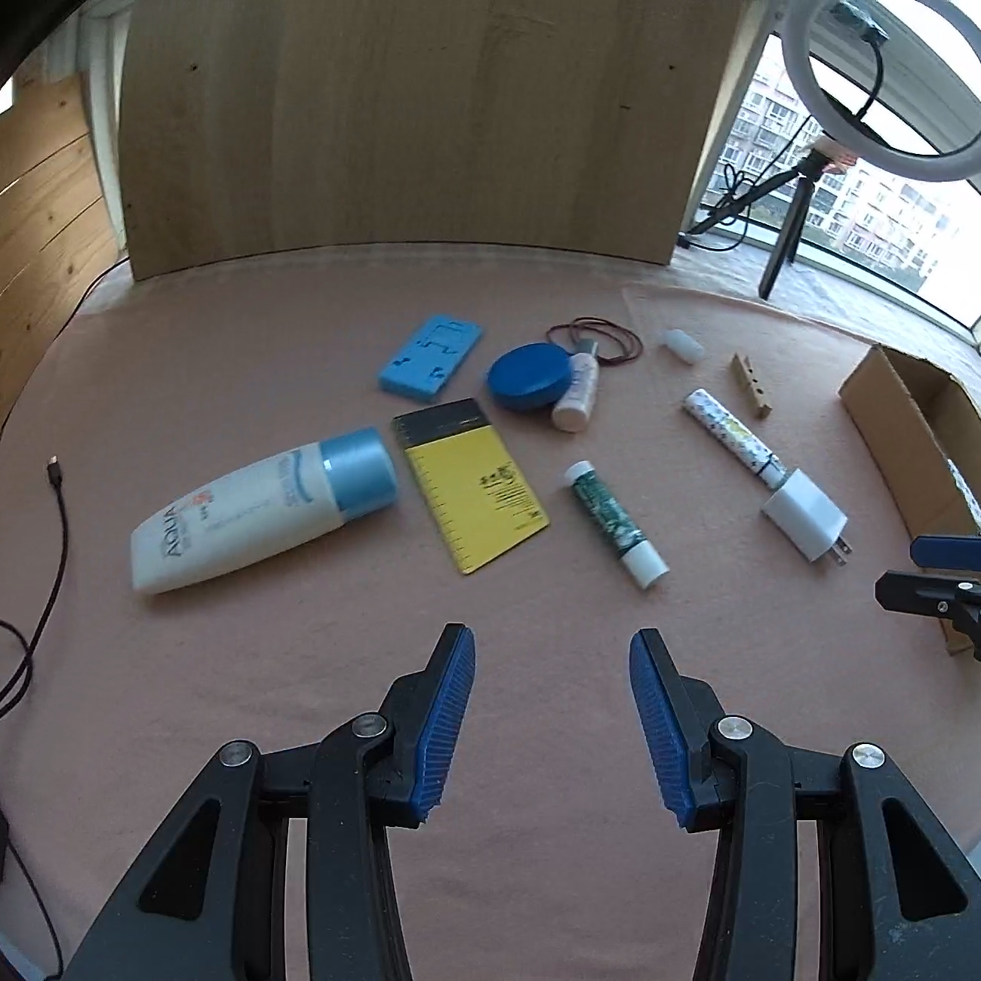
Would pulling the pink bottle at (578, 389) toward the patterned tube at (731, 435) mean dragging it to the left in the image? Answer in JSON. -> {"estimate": "no"}
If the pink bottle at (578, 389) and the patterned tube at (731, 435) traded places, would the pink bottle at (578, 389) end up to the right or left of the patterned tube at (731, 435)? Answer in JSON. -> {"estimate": "right"}
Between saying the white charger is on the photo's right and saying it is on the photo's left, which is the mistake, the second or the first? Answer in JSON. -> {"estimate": "the second"}
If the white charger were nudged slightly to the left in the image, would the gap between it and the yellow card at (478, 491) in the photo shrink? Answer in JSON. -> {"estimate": "yes"}
